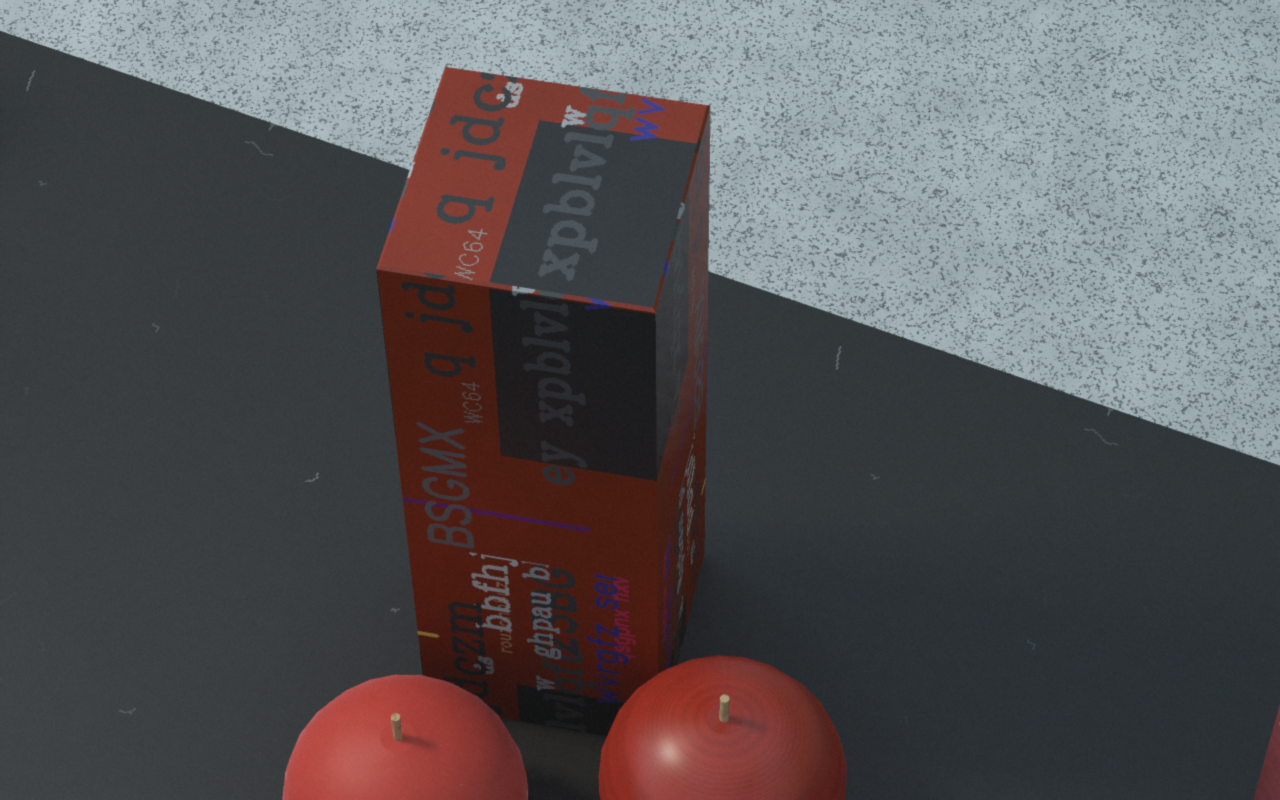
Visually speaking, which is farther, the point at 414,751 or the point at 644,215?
the point at 414,751

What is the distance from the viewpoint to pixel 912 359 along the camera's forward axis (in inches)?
40.21

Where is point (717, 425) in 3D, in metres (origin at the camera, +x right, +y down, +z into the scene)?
(0.025, 0.008, 1.006)

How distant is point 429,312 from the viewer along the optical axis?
793 mm

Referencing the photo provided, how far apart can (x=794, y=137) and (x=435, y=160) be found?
1.157m

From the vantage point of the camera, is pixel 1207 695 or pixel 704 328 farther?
pixel 1207 695

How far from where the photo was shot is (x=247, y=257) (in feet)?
3.445

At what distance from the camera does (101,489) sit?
0.992 metres

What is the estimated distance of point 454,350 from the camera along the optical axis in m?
0.803

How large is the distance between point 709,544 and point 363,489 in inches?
4.32

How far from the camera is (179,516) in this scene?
3.233ft

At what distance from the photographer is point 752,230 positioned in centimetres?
190.2

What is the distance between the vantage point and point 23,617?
0.963 m

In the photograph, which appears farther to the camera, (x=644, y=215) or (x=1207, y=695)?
(x=1207, y=695)

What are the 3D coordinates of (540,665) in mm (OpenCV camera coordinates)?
(-29, 76, 911)

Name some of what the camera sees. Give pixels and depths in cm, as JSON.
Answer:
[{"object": "box", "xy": [551, 389], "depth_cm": 80.8}]

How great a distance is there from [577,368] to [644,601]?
3.96 inches

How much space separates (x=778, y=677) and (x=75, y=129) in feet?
1.157
